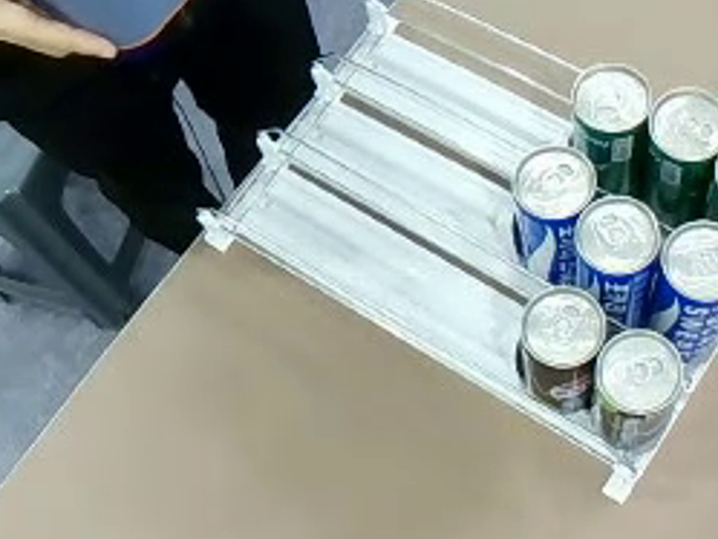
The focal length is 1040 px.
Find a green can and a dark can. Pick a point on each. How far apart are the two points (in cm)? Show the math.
Green can: pixel (609, 96), depth: about 63.9 cm
Dark can: pixel (563, 321), depth: about 61.2 cm
Gap in the image plane: about 14.8 cm
Depth gap = 63.9 - 61.2 = 2.7 cm
Distance = sqrt(gap in the image plane^2 + depth gap^2) = sqrt(14.8^2 + 2.7^2) = 15.0 cm
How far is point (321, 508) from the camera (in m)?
0.730
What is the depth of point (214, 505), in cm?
74.6
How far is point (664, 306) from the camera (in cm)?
61.9
